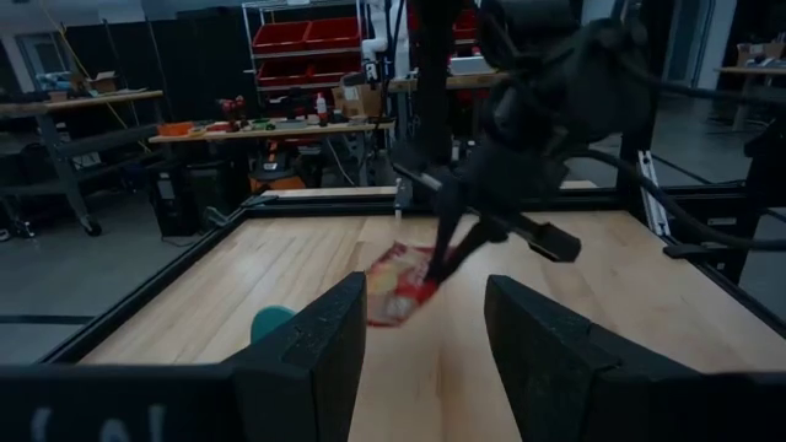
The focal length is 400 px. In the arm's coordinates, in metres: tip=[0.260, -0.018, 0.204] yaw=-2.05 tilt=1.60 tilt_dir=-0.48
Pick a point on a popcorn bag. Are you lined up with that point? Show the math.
Popcorn bag: at (399, 290)
Spot straight below the gripper: below the picture
Offset right in the picture ≈ -0.011 m
Offset up in the picture ≈ 0.215 m
Picture right, in the arm's axes = (cos(yaw), sin(yaw)) = (cos(-2.05), sin(-2.05)) = (-0.461, -0.887)
Picture up, in the arm's axes = (-sin(yaw), cos(yaw)) = (0.887, -0.461)
Move = offset right * picture right + offset up * picture up = -0.011 * (-0.461, -0.887) + 0.215 * (0.887, -0.461) = (0.196, -0.089) m
Target = tip + move = (0.260, -0.018) + (0.196, -0.089) = (0.456, -0.107) m
Distance to move = sqrt(0.196^2 + (-0.089)^2) = 0.215 m
Lined up (within 0.02 m)? 0.215 >= 0.02, so no
